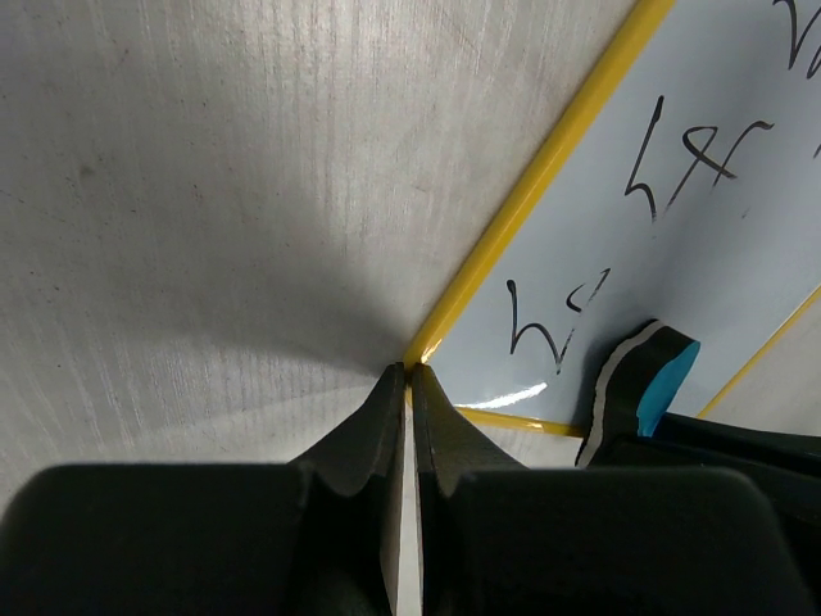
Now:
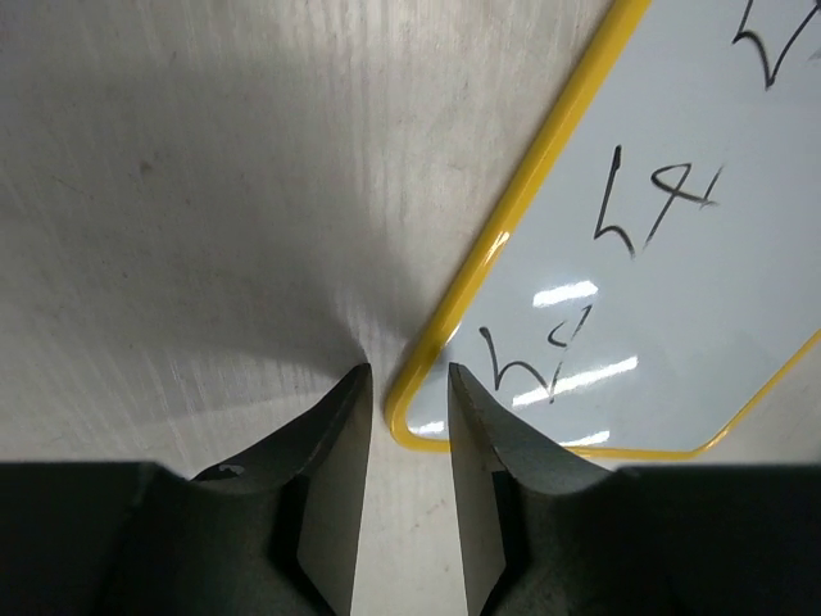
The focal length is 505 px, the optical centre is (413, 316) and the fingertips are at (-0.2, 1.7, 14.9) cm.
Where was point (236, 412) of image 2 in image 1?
[176, 437]
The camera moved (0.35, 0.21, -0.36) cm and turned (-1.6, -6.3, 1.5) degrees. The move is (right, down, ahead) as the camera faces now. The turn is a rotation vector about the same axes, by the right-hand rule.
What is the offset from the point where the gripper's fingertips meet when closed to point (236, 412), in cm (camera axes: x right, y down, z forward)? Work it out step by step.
Match in image 1: (176, 437)
Lens distortion: small
Corrected for the turn = (176, 437) rotated by (1.6, 6.3, -1.5) degrees = (245, 422)
Disparity in y = 422 - 412 = 10 px
Pixels from centre = 422 - 316 = 106 px
Depth = (focal length * move down - pixels from centre * move ahead) / disparity = (505 * 0.21 - 106 * (-0.36)) / 10 = (106.05 - (-38.16)) / 10 = 144.21 / 10 = 14.4 cm
Right of the camera = (x - centre x) * depth / focal length = (236 - 413) * 14.4 / 505 = -5.0 cm
Down from the camera = (y - centre y) * depth / focal length = (412 - 316) * 14.4 / 505 = 2.7 cm
From the fingertips = (right, down, depth) - fingertips = (-5.0, 2.7, 14.4) - (-0.2, 1.7, 14.9) = (-4.8, 1.0, -0.5) cm
Is that point where the fingertips would close? maybe
